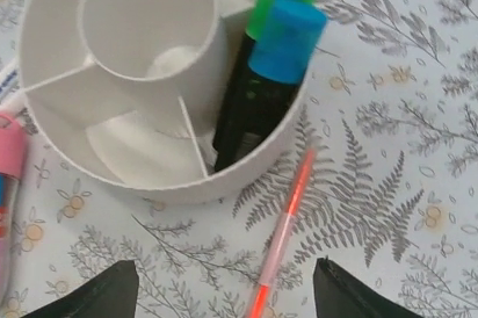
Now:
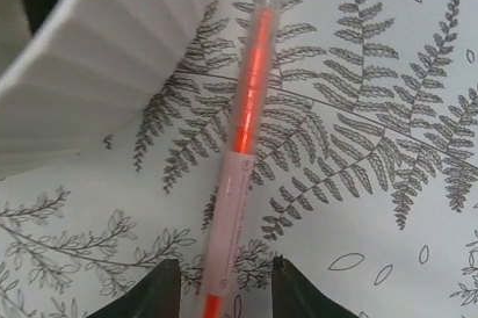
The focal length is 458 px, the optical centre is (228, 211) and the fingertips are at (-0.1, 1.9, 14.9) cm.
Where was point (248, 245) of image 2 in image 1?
[286, 264]
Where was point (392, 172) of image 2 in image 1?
[365, 236]
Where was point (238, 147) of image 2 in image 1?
[289, 211]
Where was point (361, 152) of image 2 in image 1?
[350, 224]
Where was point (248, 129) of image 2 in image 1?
[295, 203]
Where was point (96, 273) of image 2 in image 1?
[200, 268]
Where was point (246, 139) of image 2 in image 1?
[293, 208]
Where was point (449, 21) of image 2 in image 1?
[398, 167]
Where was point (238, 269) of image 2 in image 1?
[278, 277]
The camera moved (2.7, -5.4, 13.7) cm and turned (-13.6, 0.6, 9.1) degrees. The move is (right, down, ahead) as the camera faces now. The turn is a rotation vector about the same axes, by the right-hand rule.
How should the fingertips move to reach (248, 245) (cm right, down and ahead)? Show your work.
In image 1: (286, 264)
Lens distortion: small
Without the rotation = (286, 264) rotated by (13.6, -0.6, -9.1) degrees = (280, 146)
Disparity in y = 146 − 245 = -99 px
Pixels from centre = 146 − 211 = -65 px
Depth = (focal length × move down − pixels from centre × move ahead) ÷ disparity = (458 × (-5.4) − (-65) × 13.7) ÷ (-99) = (-2473.2 − (-890.5)) ÷ (-99) = -1582.7 ÷ (-99) = 16.0 cm
Right of the camera = (x − centre x) × depth ÷ focal length = (248 − 228) × 16.0 ÷ 458 = 0.7 cm
Down from the camera = (y − centre y) × depth ÷ focal length = (245 − 211) × 16.0 ÷ 458 = 1.2 cm
From the fingertips = (right, down, depth) − fingertips = (0.7, 1.2, 16.0) − (-0.1, 1.9, 14.9) = (0.8, -0.7, 1.1) cm
Between the fingers? maybe
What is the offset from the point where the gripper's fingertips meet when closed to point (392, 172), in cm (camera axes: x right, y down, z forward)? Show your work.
In image 1: (365, 236)
Lens distortion: small
Without the rotation = (365, 236) rotated by (13.6, -0.6, -9.1) degrees = (356, 105)
Disparity in y = 105 − 172 = -67 px
Pixels from centre = 105 − 211 = -106 px
Depth = (focal length × move down − pixels from centre × move ahead) ÷ disparity = (458 × (-5.4) − (-106) × 13.7) ÷ (-67) = (-2473.2 − (-1452.2)) ÷ (-67) = -1021 ÷ (-67) = 15.2 cm
Right of the camera = (x − centre x) × depth ÷ focal length = (392 − 228) × 15.2 ÷ 458 = 5.4 cm
Down from the camera = (y − centre y) × depth ÷ focal length = (172 − 211) × 15.2 ÷ 458 = -1.3 cm
From the fingertips = (right, down, depth) − fingertips = (5.4, -1.3, 15.2) − (-0.1, 1.9, 14.9) = (5.5, -3.2, 0.3) cm
Between the fingers? no
